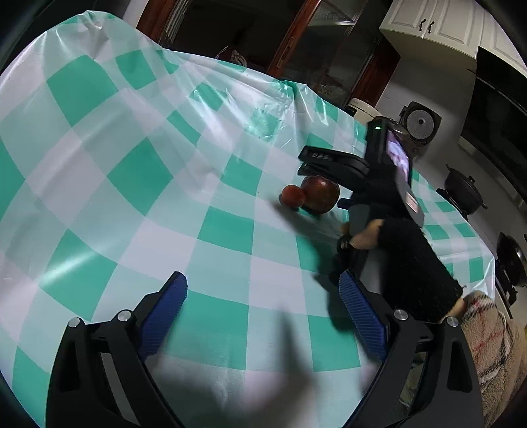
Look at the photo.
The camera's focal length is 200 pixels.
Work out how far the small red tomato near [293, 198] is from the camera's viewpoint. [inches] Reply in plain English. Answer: The distance from the camera to the small red tomato near [293, 198] is 11.5 inches.
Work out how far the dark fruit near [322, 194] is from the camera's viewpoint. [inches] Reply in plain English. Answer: The distance from the camera to the dark fruit near [322, 194] is 11.7 inches.
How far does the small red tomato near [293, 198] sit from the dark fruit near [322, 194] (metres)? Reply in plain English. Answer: The real-world distance between the dark fruit near [322, 194] and the small red tomato near [293, 198] is approximately 0.047 metres.
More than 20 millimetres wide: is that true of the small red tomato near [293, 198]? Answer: yes
